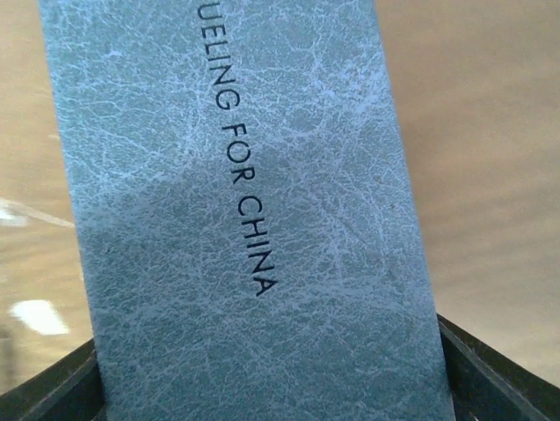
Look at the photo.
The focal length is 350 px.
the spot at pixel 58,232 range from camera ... 5.9 inches
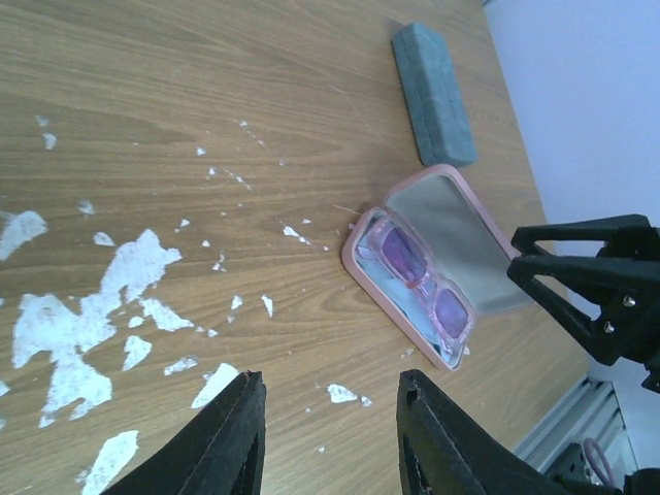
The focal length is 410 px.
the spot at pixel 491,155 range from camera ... 22.3 inches
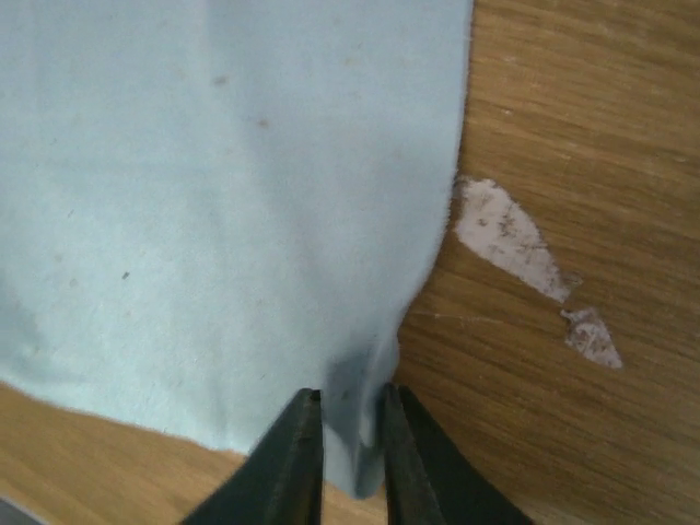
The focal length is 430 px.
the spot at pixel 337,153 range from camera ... 3.6 inches
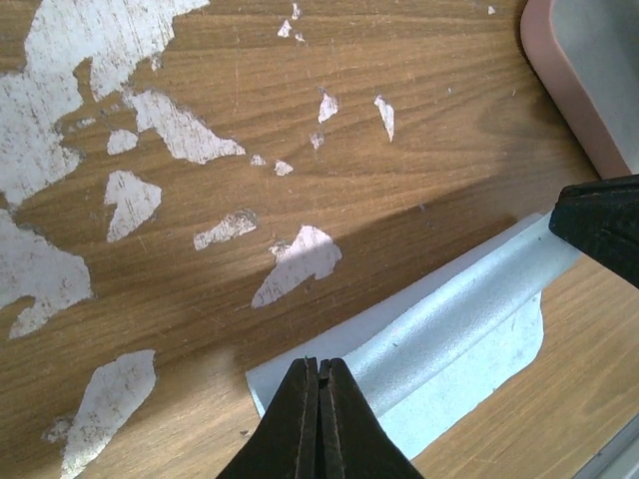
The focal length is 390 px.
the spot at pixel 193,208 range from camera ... 4.3 inches
